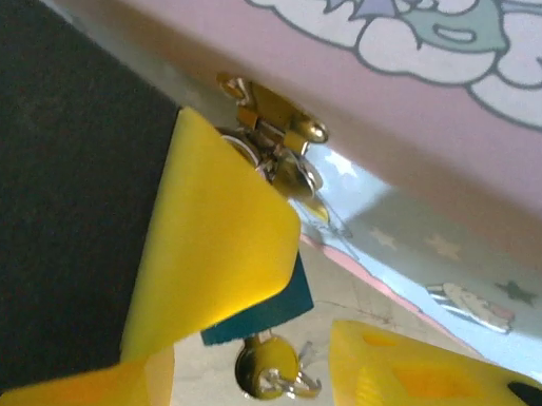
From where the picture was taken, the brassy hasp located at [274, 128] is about 8.4 cm away.
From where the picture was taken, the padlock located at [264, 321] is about 8.7 cm away.
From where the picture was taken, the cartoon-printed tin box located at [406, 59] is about 6.8 cm away.
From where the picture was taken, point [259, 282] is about 7.5 cm away.
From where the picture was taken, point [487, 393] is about 6.4 cm away.
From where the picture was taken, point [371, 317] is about 15.9 cm away.
